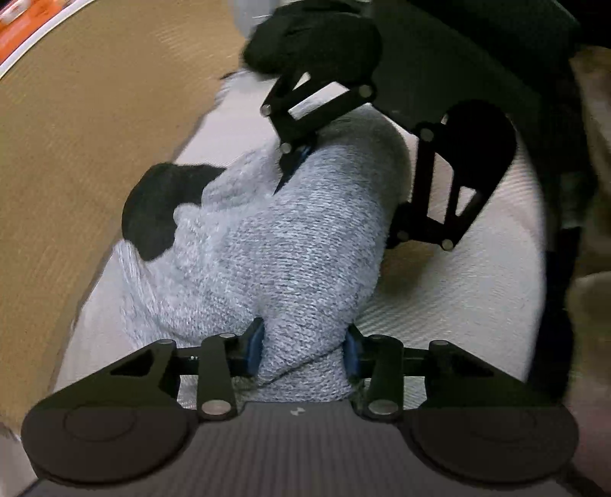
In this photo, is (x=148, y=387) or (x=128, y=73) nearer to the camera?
(x=148, y=387)

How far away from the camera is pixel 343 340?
11.5 centimetres

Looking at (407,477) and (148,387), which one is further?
(148,387)

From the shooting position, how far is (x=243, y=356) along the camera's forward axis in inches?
3.78

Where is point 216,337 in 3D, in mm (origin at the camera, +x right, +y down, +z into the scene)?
(-36, 30, 100)

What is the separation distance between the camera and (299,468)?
4.2 centimetres

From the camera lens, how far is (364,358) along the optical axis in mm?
95

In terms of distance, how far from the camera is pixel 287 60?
36.5 cm

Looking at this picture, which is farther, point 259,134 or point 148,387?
point 259,134

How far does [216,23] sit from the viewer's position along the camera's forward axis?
0.392m

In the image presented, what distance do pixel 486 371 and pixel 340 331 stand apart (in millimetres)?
61

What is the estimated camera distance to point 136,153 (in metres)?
0.372

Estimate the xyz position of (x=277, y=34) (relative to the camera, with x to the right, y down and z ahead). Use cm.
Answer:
(-5.6, -35.8, 35.8)

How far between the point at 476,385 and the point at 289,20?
20.66 inches

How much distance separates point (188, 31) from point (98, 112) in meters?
0.223

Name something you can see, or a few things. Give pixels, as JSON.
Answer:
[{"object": "tan woven panel", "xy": [76, 134]}, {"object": "black cloth", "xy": [153, 218]}, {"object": "white woven cushion", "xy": [458, 298]}, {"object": "grey knitted garment", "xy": [286, 249]}]

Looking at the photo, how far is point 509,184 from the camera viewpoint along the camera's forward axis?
17.9cm

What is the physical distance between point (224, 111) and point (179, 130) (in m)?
0.090
